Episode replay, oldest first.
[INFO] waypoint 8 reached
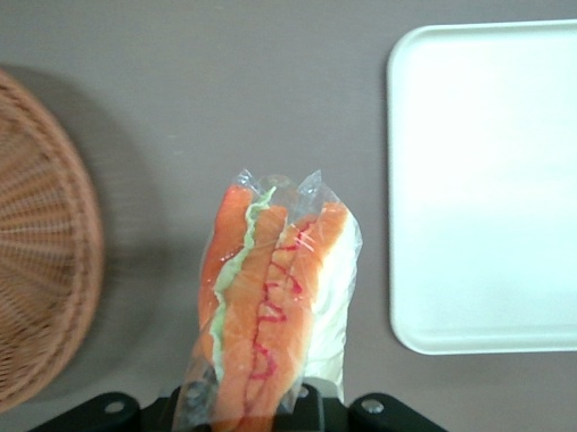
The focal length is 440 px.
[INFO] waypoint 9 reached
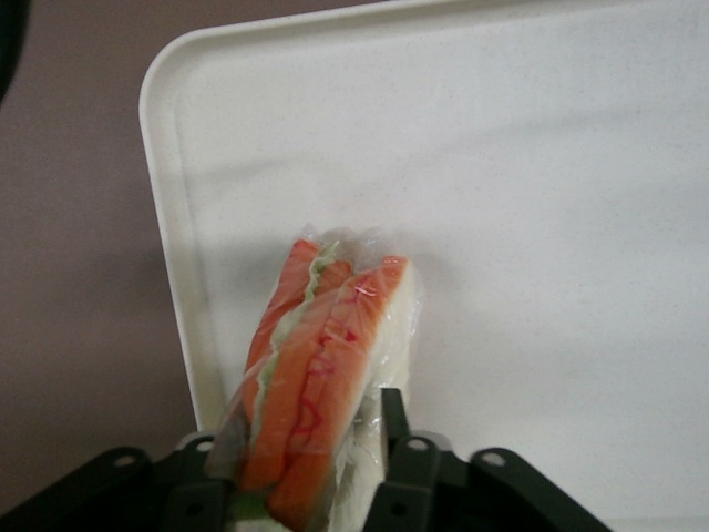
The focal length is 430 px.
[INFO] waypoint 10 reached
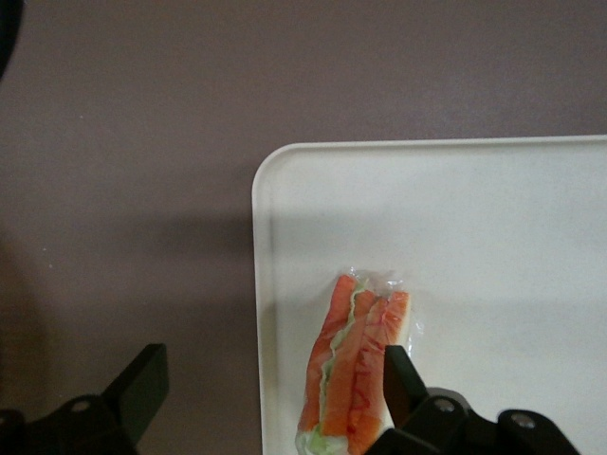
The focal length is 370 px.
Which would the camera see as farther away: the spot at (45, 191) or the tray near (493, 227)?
spot at (45, 191)
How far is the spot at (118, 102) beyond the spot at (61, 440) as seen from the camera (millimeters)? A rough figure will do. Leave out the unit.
178
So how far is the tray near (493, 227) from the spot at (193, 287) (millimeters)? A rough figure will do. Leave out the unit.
222
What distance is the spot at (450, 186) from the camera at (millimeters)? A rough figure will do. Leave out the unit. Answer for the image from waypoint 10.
247
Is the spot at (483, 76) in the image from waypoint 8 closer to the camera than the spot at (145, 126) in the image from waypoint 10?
No.
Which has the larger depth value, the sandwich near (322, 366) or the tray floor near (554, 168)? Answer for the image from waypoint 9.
tray floor
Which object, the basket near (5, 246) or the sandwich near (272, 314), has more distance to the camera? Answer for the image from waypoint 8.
basket
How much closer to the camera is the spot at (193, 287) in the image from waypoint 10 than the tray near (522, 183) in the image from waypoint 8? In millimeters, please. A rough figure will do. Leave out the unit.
74
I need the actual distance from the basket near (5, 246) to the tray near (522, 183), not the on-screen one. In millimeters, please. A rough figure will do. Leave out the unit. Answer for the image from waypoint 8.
429
